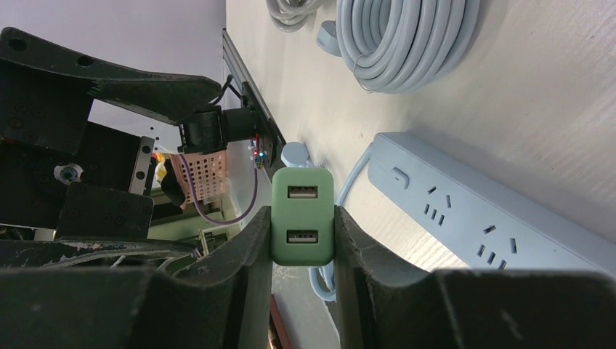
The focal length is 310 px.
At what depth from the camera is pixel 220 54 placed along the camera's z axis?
0.821 m

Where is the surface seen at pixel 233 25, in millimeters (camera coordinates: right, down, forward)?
(-156, -320, 668)

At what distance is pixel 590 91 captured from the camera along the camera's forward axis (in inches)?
5.44

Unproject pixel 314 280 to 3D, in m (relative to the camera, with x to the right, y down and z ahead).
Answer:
(0.011, 0.135, 0.404)

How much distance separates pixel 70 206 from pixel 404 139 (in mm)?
223

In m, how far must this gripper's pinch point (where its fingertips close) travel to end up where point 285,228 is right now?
0.027

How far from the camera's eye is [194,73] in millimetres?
825

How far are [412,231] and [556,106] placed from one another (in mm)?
141

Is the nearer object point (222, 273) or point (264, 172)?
point (222, 273)

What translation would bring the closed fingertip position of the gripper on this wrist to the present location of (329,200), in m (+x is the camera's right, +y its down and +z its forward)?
(0.011, -0.007, -0.023)

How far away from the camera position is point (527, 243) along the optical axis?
148 mm

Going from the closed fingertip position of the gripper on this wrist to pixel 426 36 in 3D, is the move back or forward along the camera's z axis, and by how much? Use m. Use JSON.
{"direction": "forward", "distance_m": 0.020}

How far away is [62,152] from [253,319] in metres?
0.180

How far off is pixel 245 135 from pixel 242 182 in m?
0.299

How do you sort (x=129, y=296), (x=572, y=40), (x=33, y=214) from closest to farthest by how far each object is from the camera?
(x=129, y=296), (x=572, y=40), (x=33, y=214)

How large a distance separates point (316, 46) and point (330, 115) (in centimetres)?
8.0

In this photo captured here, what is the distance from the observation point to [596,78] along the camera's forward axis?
0.136 m

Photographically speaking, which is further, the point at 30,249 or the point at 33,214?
the point at 33,214

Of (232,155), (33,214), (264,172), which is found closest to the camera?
(33,214)

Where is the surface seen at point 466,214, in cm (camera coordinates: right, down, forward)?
(9.1, 2.2, 17.7)

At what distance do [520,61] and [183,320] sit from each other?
192 mm

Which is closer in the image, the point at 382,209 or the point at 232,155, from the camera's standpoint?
the point at 382,209

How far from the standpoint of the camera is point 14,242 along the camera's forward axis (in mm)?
150

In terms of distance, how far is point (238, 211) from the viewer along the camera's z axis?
100.7 centimetres

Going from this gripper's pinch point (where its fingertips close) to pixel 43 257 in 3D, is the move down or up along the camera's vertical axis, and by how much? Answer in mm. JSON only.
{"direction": "down", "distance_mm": 23}

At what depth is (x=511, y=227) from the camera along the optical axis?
0.504ft

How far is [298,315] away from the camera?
0.616 metres
